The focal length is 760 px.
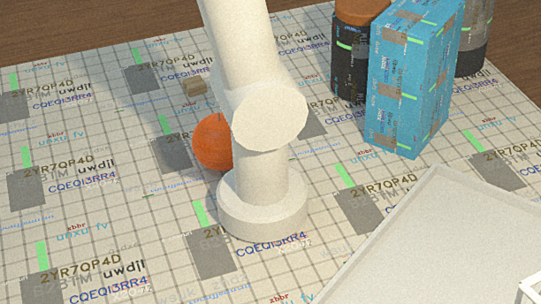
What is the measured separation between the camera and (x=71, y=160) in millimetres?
856

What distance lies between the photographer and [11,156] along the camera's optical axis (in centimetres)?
86.4

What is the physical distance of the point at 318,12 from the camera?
1.095 m

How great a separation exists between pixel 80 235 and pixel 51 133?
181 mm

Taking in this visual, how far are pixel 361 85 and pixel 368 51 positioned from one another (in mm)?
47

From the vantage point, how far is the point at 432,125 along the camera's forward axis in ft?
2.788

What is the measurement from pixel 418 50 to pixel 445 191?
0.153 metres

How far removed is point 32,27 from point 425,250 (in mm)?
2002

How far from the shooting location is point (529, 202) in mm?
760

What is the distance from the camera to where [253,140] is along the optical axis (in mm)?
667

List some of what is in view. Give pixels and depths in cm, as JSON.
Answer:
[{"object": "tray", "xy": [441, 277], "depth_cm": 70.5}, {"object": "box", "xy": [412, 71], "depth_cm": 76.9}, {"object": "jar", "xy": [354, 41], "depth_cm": 86.3}, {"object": "block", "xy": [194, 86], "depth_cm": 93.6}]

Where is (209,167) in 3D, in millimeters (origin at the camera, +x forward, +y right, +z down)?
(816, -65, 17)

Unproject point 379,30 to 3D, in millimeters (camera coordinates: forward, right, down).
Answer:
(764, 111, -123)

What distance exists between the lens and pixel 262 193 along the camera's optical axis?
72.9 centimetres

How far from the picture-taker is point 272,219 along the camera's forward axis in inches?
28.66
